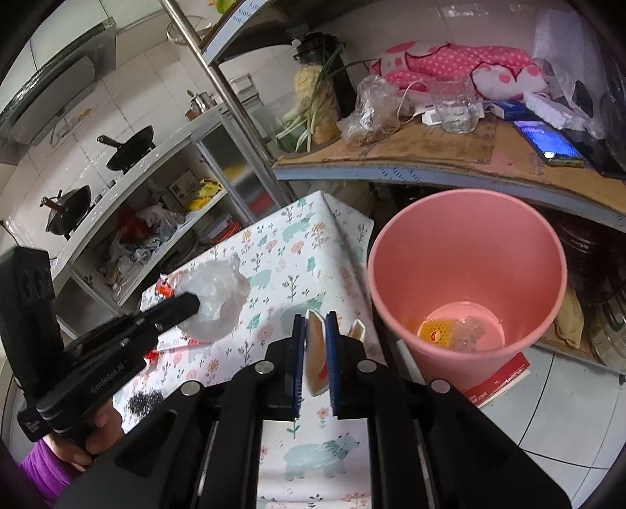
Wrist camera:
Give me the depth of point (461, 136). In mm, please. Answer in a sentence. Along the camera's viewing axis, point (461, 136) is 298 millimeters out.
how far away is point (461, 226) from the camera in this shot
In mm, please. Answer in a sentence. From the lens, point (461, 226) is about 280 millimeters away.
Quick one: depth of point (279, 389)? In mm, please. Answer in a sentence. By my estimate, point (279, 389) is 72 millimeters from the camera.
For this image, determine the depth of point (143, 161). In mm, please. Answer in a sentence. Looking through the camera, point (143, 161) is about 713 millimeters away.
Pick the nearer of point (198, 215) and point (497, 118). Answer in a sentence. Looking at point (198, 215) and point (497, 118), the camera sits closer to point (497, 118).
